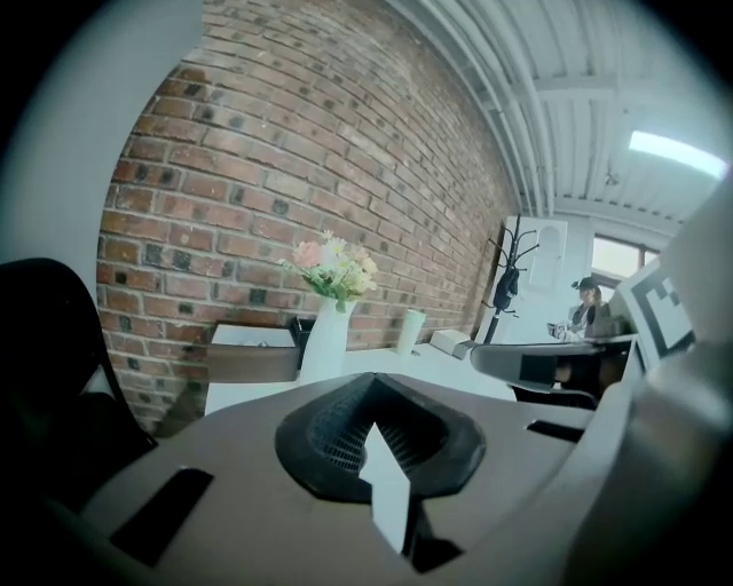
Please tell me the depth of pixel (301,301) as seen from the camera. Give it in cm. 48.2
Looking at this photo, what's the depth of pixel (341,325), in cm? 35.1
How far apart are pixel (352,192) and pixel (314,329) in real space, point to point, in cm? 40.6
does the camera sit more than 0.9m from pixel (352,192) no
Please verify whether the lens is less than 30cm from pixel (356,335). no
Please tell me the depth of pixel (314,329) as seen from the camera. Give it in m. 0.353
